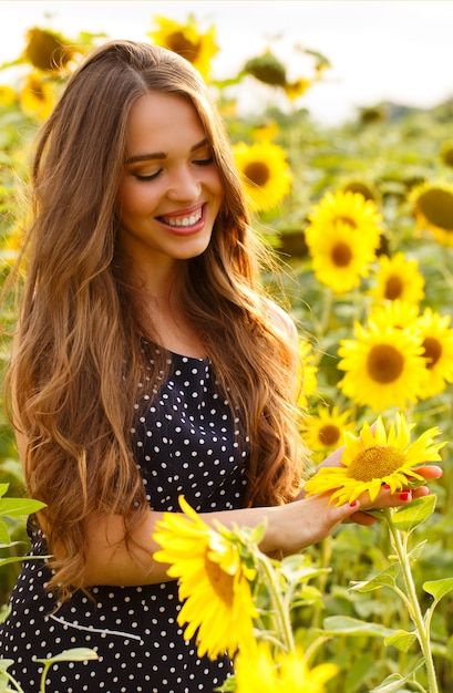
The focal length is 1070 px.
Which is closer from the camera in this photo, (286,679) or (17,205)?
(286,679)

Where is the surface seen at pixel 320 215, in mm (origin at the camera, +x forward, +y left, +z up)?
(2789, -246, 342)

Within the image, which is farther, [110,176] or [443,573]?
[443,573]

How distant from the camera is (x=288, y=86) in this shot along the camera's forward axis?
11.8ft

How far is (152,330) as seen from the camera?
1.86 metres

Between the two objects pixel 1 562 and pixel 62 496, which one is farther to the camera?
pixel 62 496

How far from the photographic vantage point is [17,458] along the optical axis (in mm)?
2578

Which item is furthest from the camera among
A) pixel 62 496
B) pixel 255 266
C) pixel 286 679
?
pixel 255 266

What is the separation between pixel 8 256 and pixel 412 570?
1263mm

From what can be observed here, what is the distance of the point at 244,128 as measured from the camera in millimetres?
4129

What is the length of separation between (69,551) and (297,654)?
2.71 feet

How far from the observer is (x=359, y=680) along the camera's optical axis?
8.11 feet

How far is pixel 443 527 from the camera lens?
263cm

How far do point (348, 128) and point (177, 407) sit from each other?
4.69m

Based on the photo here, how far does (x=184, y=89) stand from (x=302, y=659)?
1.12 metres

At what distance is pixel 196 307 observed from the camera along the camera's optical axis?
1.95 m

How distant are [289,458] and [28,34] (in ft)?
5.45

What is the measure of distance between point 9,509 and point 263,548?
0.35 meters

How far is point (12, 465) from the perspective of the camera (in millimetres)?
2312

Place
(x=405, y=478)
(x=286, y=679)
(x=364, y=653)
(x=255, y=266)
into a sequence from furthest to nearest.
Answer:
(x=364, y=653) → (x=255, y=266) → (x=405, y=478) → (x=286, y=679)

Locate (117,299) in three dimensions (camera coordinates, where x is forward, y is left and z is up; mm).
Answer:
(1801, 183, 79)

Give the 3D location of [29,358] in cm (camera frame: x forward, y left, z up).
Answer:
(175, 32, -2)

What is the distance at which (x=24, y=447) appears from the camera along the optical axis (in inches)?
68.9
